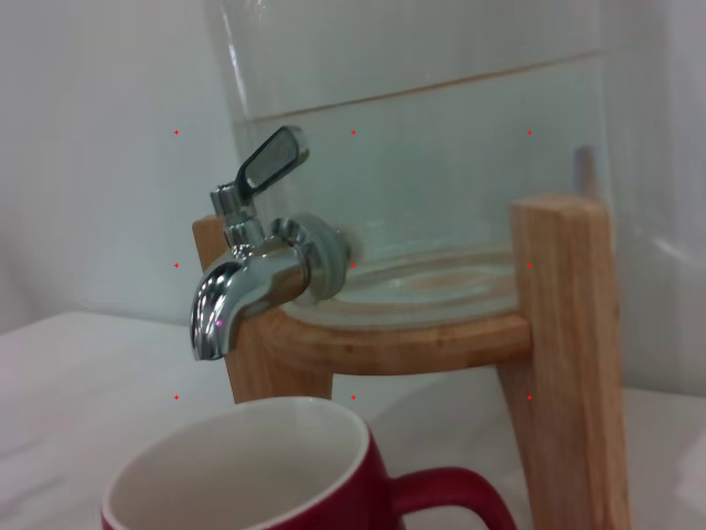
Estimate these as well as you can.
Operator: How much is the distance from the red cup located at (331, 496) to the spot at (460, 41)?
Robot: 14.6 cm
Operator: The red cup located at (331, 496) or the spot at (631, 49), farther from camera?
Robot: the spot at (631, 49)
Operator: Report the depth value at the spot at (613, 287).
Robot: 20.2 cm
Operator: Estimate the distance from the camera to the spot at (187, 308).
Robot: 65.2 cm
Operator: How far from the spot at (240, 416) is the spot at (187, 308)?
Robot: 43.7 cm
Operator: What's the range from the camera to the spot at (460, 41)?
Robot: 21.9 cm
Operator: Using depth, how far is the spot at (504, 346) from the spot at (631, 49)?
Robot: 18.9 cm
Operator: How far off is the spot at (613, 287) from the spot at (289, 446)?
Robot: 11.8 cm
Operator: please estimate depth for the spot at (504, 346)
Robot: 22.5 cm
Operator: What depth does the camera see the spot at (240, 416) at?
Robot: 23.5 cm
